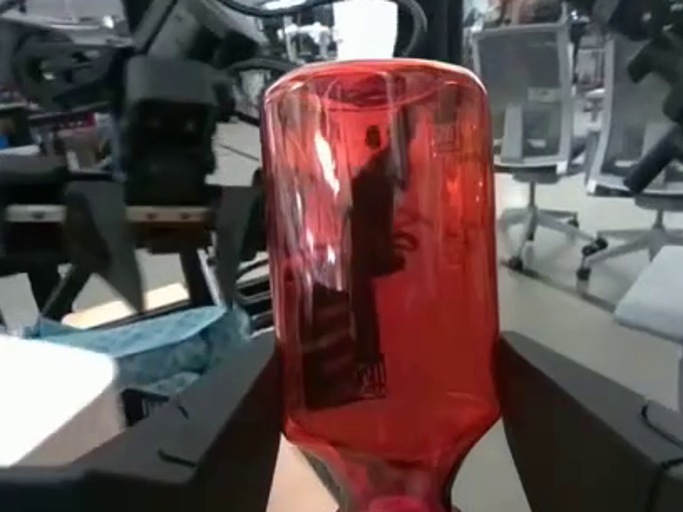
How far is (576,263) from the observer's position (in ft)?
8.44

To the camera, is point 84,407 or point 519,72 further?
point 519,72

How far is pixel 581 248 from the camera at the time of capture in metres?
2.67

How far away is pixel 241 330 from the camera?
22.41 inches

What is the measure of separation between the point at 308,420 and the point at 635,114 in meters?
2.55

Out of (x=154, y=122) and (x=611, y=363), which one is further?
(x=611, y=363)

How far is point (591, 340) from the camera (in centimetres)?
199.7

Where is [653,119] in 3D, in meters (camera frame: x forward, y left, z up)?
(2.207, -1.284, 0.561)

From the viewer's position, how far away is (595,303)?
2245 mm

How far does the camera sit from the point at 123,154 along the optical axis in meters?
0.32

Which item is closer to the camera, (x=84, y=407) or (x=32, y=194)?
(x=84, y=407)

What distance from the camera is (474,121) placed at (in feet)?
0.31

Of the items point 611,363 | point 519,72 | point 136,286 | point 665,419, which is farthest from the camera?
point 519,72

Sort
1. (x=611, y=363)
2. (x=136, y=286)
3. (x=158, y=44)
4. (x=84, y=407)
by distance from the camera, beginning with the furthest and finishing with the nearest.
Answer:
(x=611, y=363) > (x=158, y=44) > (x=136, y=286) > (x=84, y=407)

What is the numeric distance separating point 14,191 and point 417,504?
0.29m

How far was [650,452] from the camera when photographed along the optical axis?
6.1 centimetres

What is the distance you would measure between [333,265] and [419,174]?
0.82 inches

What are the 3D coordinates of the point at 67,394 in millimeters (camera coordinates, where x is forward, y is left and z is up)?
(204, 104, -52)

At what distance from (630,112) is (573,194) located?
0.78 meters

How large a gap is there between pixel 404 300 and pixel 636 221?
2.96 m

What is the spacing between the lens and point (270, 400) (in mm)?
87

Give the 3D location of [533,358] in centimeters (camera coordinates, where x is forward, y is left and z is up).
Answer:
(9.0, -3.2, -1.7)

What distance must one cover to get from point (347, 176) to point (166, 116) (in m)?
0.25
